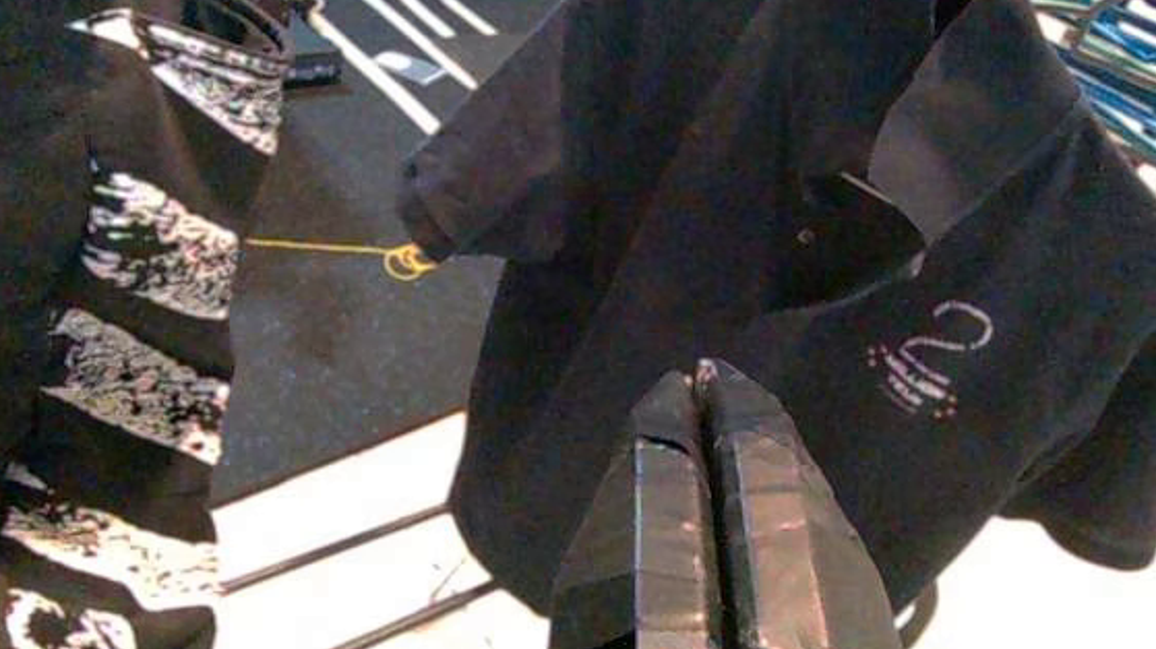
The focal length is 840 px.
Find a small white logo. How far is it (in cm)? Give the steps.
Position in the image: (913, 381)
Opposite edges: (888, 395), (993, 332)
Span in pixels = sqrt((993 - 888)**2 + (395 - 332)**2) = 122 px
Actual span ~ 7.7 cm
Distance from the camera = focal length * actual span / span in pixels = 840 * 7.7 / 122 = 53.0 cm
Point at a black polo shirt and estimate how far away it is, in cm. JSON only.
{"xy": [830, 174], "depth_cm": 45.9}
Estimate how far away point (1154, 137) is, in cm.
63.0
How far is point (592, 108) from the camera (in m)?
0.517
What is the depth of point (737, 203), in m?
0.497
